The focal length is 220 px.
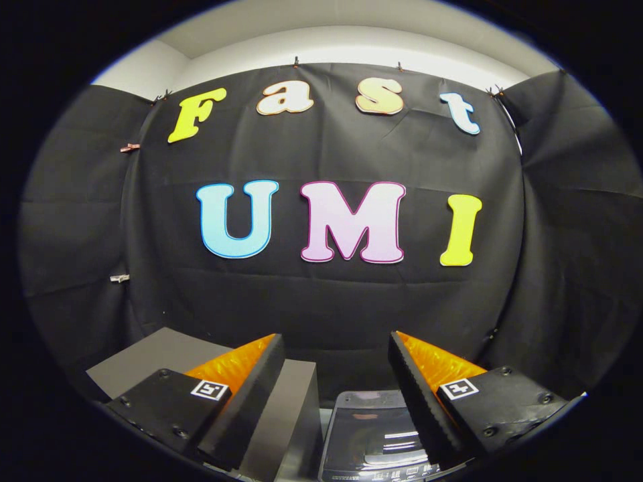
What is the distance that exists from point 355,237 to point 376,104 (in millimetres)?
627

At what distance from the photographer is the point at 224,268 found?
30.78 inches

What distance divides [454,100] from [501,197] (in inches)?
21.50

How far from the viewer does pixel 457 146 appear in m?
0.67

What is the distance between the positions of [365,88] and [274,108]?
0.39 meters

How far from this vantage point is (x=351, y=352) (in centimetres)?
75.6

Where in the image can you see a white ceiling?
(333, 12)

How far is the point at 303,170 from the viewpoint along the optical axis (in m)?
0.74

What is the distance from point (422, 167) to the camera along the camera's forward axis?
0.70 metres

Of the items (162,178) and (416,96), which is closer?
(416,96)

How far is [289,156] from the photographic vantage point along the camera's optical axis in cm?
74.3

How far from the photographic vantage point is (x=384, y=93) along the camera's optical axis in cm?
68.3

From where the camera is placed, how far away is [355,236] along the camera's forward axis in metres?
0.74

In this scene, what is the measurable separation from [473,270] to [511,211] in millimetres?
344

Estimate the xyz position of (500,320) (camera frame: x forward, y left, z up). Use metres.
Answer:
(0.688, -0.814, -0.414)

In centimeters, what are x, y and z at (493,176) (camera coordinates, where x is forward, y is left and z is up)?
(66.4, -69.9, 32.1)
